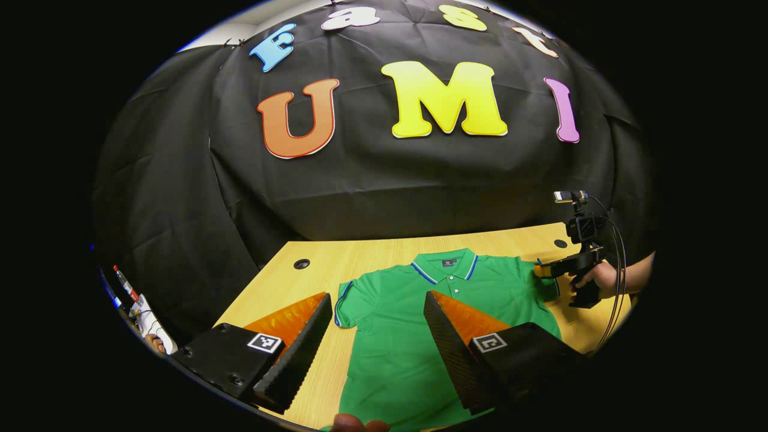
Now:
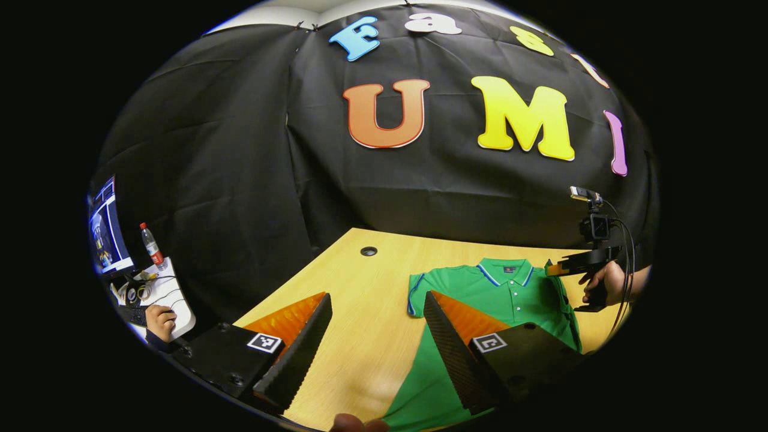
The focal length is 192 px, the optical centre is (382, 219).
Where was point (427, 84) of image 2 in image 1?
[336, 82]
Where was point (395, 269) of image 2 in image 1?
[326, 279]
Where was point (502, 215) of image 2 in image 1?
[434, 206]
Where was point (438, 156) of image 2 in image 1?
[355, 155]
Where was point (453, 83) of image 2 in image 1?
[364, 76]
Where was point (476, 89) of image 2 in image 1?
[387, 78]
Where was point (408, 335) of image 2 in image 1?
[340, 344]
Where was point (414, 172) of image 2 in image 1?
[332, 176]
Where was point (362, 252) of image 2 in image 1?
[296, 265]
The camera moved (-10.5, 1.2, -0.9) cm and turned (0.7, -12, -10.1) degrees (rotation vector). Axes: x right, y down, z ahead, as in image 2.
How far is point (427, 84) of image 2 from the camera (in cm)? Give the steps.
Same point in image 1: (336, 82)
Lens distortion: too large to triangulate
Depth ≈ 45.1 cm
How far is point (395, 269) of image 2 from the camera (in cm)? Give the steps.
Same point in image 1: (326, 279)
Lens distortion: too large to triangulate
Depth ≈ 46.7 cm
